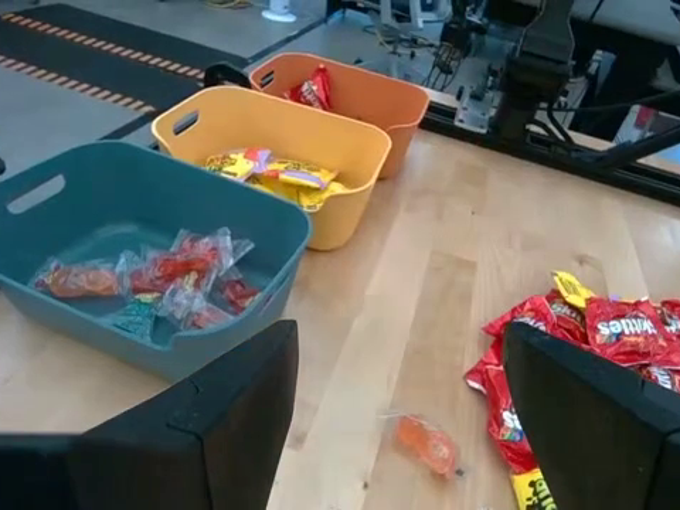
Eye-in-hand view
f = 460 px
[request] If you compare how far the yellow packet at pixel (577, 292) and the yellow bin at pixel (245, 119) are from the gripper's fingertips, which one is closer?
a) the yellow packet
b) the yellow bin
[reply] a
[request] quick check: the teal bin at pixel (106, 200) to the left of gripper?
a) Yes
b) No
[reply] a
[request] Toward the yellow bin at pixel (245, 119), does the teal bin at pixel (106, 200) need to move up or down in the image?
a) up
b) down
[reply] a
